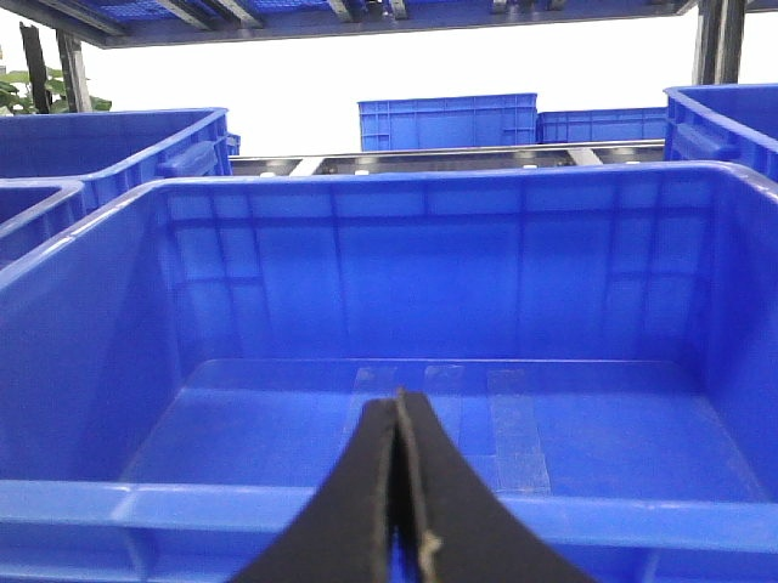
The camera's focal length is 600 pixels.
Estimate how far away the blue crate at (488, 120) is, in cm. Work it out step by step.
Real span ~ 42.1 cm
Opposite edges: (361, 127), (536, 118)
Apparent span = sqrt((536 - 361)**2 + (127 - 118)**2) = 175 px
Distance from the camera = focal length * real span / apparent span = 600 * 42.1 / 175 = 144.3 cm
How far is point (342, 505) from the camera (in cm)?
7.7
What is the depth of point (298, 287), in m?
0.481
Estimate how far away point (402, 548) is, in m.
0.098
